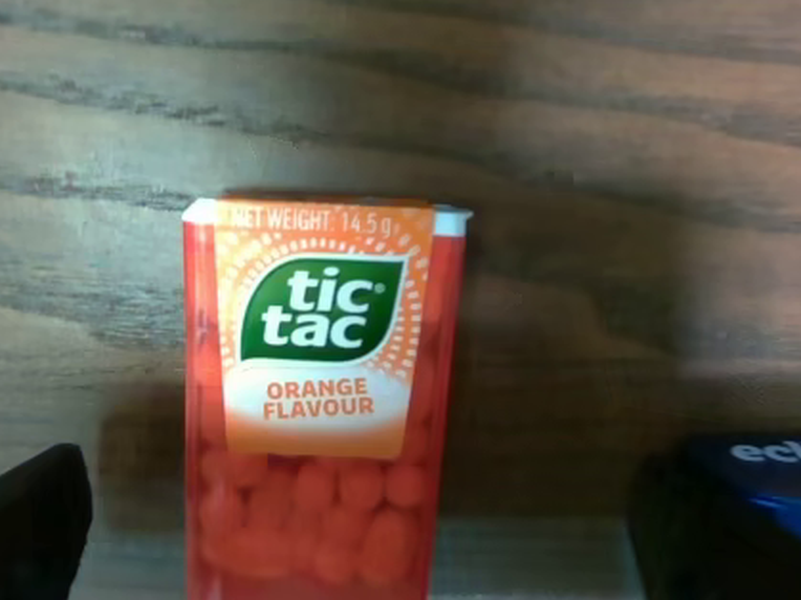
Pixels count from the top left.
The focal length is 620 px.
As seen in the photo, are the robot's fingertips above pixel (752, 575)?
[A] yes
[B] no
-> A
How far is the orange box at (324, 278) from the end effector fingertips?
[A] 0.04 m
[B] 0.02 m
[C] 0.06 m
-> A
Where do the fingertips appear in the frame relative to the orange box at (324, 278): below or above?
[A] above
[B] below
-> B
